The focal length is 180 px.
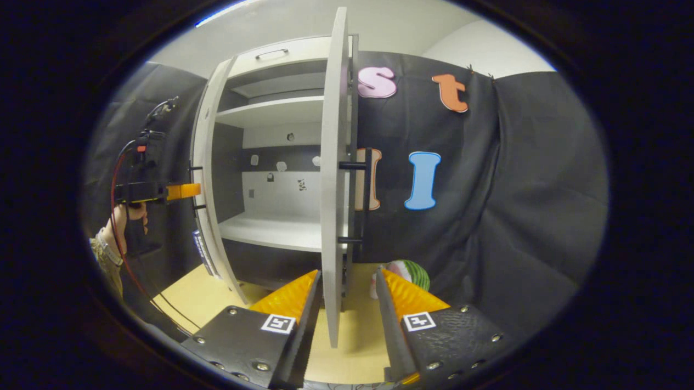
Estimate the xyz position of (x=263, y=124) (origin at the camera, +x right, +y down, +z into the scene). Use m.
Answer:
(-0.304, -0.293, 0.544)

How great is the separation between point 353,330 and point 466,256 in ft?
2.224

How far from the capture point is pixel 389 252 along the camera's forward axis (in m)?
0.718

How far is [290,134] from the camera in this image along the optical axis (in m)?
0.582

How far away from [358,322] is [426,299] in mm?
558

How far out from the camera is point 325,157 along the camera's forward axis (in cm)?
13.9

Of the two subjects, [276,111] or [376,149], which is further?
[376,149]

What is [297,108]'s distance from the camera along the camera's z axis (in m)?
0.406

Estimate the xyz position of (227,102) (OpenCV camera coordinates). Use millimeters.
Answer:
(-415, -372, 425)

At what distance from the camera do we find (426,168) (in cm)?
60.9

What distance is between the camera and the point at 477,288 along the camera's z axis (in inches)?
22.30

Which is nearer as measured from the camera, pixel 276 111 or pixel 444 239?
pixel 276 111

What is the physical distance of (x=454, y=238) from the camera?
682 mm

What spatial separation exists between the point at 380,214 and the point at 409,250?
9.93 inches

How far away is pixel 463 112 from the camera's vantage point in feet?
1.714

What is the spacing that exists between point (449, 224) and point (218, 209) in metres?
0.921

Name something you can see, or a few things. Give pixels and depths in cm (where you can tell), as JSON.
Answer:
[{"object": "watermelon-patterned ball", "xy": [410, 271], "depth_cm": 56.4}, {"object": "black cloth wall", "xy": [517, 190]}]

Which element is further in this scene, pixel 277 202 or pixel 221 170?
pixel 277 202
